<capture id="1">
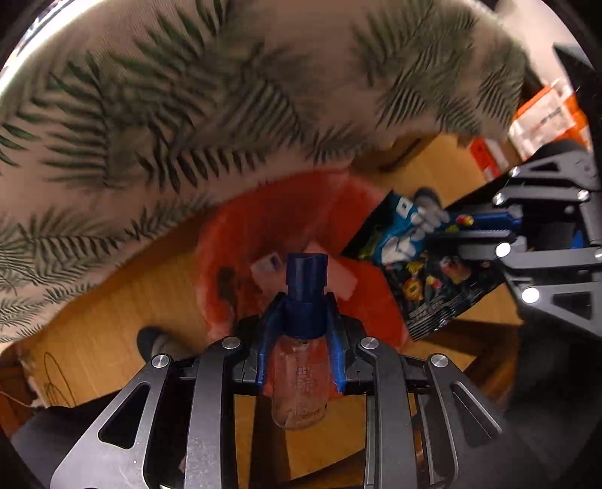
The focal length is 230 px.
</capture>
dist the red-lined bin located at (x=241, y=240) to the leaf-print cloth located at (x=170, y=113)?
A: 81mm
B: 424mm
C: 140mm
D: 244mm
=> D
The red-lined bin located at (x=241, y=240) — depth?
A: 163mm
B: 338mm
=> B
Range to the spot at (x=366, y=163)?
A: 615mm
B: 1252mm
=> A
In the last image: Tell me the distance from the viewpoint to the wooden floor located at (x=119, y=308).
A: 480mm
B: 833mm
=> A
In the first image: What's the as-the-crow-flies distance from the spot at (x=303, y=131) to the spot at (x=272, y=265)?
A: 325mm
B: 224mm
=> A
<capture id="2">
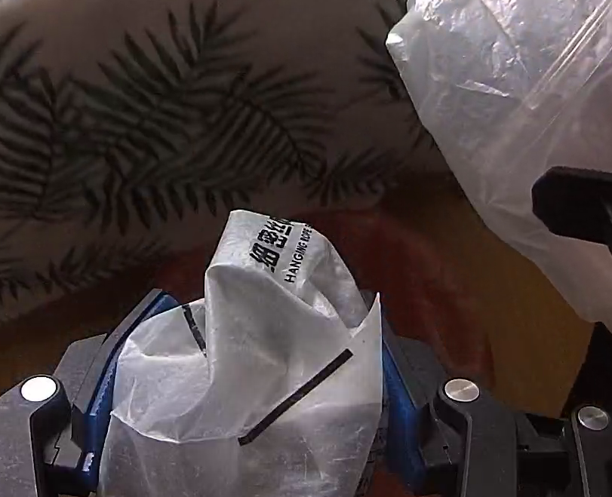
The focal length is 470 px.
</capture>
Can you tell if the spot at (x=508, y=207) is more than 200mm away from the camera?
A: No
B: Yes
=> A
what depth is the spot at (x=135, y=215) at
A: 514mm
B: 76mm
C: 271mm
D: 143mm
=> C
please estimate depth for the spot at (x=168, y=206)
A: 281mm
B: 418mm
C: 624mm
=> A
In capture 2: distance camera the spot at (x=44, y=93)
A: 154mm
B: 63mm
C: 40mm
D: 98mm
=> A
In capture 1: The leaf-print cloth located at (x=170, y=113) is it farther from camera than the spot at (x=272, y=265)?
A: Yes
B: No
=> B
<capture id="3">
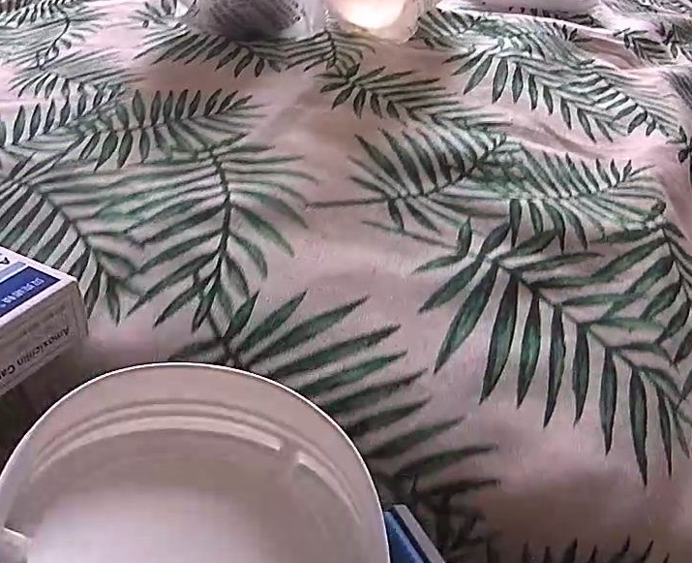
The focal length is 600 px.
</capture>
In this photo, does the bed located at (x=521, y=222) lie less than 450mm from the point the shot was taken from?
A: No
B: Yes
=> B
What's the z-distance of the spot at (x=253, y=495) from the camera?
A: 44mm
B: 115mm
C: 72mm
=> B
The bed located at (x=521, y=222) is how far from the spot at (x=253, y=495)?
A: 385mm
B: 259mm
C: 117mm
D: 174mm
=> D
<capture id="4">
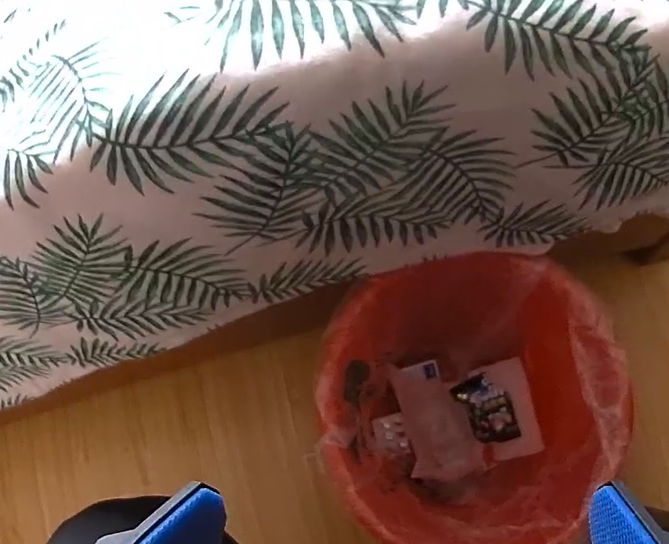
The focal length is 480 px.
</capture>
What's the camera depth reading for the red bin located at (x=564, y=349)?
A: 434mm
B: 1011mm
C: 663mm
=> A
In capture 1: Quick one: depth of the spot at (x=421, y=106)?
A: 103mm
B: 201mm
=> B
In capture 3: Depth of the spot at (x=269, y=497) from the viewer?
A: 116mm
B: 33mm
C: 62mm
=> A
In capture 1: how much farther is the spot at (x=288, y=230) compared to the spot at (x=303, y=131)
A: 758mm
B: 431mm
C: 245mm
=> C
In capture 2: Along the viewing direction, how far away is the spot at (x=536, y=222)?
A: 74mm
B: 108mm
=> B
